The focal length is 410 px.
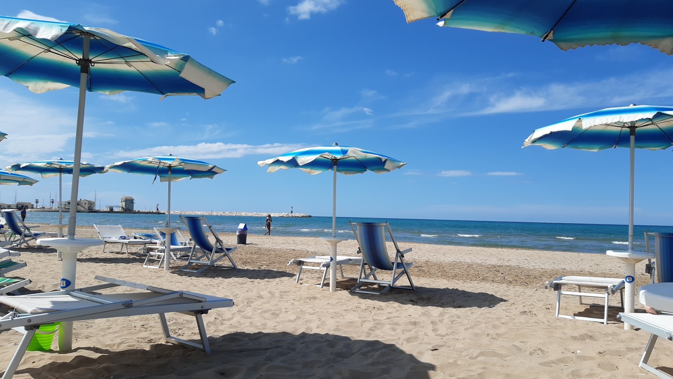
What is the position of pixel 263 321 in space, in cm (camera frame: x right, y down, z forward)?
(-71, 129, 398)

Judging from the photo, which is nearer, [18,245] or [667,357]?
[667,357]

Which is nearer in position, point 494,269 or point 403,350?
point 403,350

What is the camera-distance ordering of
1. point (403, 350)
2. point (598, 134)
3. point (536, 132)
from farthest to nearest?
point (598, 134) → point (536, 132) → point (403, 350)

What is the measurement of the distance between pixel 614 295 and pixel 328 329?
15.3ft

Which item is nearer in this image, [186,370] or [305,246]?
[186,370]

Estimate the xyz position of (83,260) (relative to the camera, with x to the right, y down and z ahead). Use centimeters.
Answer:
(-522, 147, 845)

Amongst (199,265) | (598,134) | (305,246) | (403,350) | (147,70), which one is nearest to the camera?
(403,350)

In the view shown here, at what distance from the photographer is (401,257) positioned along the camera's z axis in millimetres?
5738

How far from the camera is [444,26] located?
2.53m

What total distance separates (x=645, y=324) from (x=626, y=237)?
4313 centimetres

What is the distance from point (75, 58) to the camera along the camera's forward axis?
11.5 feet

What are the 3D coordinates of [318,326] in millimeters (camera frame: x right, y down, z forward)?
(-167, 1285, 3828)

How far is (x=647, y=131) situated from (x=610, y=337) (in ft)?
10.7

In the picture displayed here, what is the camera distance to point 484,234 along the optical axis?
120 feet

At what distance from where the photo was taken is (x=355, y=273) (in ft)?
25.2

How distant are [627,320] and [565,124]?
2.24m

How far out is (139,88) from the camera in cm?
411

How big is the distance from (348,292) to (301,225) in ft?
148

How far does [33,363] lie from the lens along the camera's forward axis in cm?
268

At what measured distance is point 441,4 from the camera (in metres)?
2.40

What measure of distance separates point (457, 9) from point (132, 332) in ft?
11.5

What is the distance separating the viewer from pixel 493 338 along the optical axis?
11.3 ft
